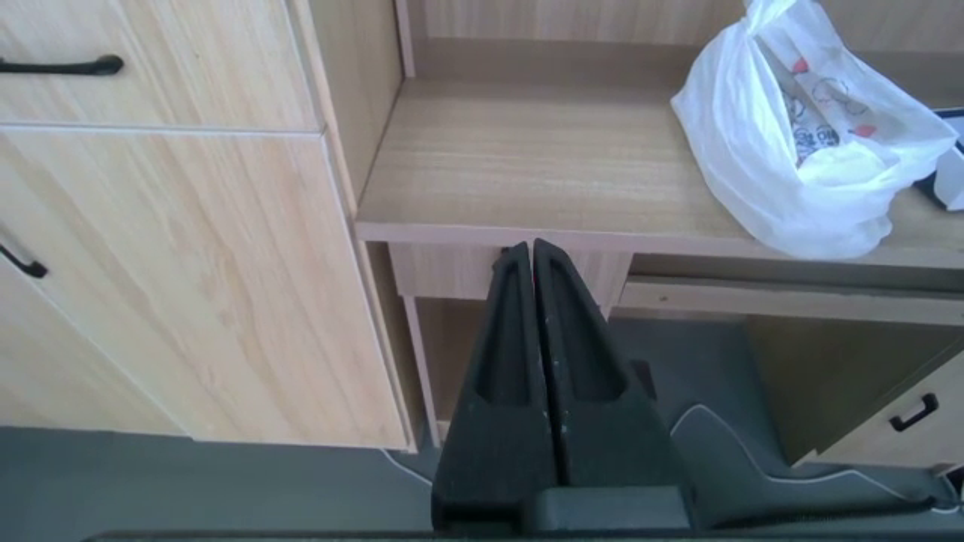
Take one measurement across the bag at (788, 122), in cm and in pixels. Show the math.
Real span: about 27.5 cm
Endpoints: (706, 46), (886, 213)
Apparent span = sqrt((886 - 706)^2 + (213 - 46)^2) = 246 px
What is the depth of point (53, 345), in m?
0.720
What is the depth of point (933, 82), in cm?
77.1
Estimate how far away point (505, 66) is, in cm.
73.3
